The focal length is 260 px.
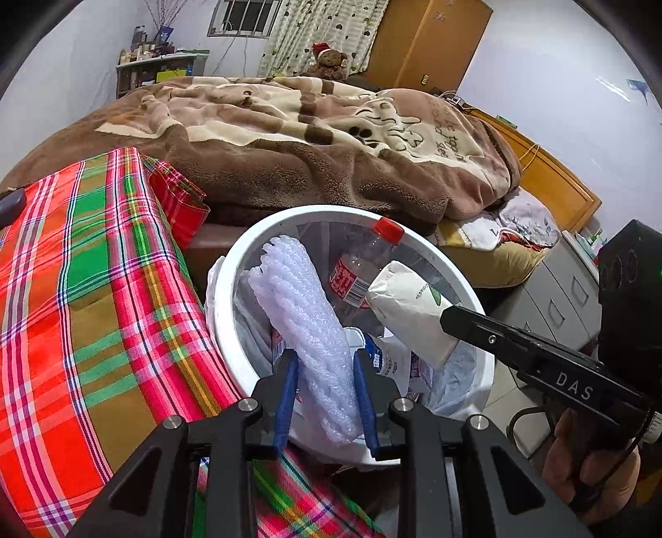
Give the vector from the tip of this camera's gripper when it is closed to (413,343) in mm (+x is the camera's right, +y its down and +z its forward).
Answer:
(63, 4, 48)

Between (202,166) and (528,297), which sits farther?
(528,297)

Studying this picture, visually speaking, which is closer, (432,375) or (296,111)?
(432,375)

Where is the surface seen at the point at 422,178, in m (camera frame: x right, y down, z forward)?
(0.214, -0.255, 0.514)

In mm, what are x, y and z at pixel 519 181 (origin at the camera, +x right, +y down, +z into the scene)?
(855, -487, 823)

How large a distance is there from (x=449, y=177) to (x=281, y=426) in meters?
0.793

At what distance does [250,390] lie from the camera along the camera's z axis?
0.124 m

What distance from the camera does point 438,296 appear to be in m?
0.176

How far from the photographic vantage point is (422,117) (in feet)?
2.291

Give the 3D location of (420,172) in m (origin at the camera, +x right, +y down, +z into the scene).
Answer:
(0.217, -0.277, 0.524)

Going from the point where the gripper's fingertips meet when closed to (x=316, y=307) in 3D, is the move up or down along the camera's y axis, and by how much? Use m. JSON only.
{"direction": "up", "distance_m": 0.027}

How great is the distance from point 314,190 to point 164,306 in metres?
0.365

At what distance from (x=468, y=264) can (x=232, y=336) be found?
69.8 cm

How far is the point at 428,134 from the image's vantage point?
70.8cm

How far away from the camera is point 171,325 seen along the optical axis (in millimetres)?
136

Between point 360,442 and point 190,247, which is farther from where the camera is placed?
point 190,247

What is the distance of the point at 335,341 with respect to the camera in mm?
118

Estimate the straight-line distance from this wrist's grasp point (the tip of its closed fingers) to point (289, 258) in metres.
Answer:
0.055

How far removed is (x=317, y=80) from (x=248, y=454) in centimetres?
129.6

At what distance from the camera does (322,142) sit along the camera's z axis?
608mm

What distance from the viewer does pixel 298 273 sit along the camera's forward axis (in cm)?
13.1

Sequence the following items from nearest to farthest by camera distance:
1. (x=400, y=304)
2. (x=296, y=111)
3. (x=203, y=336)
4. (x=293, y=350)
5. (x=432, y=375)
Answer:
1. (x=293, y=350)
2. (x=203, y=336)
3. (x=400, y=304)
4. (x=432, y=375)
5. (x=296, y=111)

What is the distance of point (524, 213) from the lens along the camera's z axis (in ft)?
2.661

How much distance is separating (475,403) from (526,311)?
3.081 feet

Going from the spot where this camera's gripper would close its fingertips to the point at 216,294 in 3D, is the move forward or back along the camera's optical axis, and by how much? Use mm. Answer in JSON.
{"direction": "forward", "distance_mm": 23}

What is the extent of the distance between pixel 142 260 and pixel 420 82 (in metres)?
2.094

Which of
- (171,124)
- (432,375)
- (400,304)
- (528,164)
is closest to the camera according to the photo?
(400,304)
